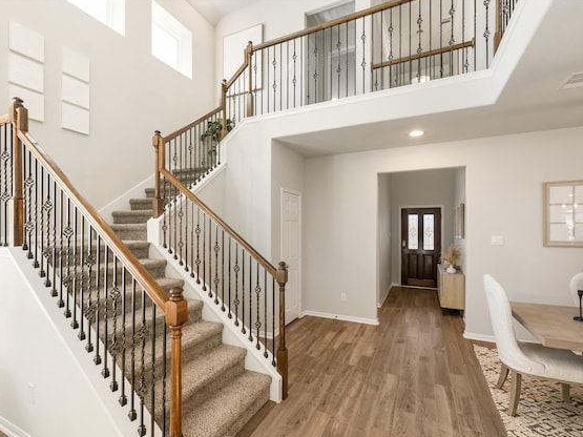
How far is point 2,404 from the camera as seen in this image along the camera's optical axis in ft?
7.25

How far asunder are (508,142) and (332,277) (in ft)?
10.0

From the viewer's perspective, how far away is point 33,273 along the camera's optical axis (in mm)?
2070

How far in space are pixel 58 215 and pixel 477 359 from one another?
16.5 ft

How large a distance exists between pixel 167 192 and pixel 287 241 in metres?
1.83

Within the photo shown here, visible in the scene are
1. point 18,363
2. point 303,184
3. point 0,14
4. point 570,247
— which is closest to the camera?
point 18,363

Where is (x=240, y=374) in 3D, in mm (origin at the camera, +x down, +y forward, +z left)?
(1348, 2653, 448)

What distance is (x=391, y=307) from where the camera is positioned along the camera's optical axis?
5.83 meters

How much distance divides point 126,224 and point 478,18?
20.6 ft

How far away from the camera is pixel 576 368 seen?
2345mm

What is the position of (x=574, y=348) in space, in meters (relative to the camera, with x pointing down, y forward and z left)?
(0.87, 2.13, -1.89)

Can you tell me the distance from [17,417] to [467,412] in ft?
11.1

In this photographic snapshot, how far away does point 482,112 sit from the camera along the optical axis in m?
3.32

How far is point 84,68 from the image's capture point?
3.80 m

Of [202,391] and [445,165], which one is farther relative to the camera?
[445,165]

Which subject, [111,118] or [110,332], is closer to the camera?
[110,332]

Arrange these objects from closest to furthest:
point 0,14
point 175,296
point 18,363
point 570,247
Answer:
point 175,296 < point 18,363 < point 0,14 < point 570,247

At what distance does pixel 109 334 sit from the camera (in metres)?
2.18

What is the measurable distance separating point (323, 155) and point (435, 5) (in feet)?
13.1

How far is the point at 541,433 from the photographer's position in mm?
2314

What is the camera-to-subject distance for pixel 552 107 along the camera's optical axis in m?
3.19

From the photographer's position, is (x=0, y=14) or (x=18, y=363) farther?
(x=0, y=14)

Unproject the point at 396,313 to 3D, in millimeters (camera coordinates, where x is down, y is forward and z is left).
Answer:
(1642, 5399, -1804)
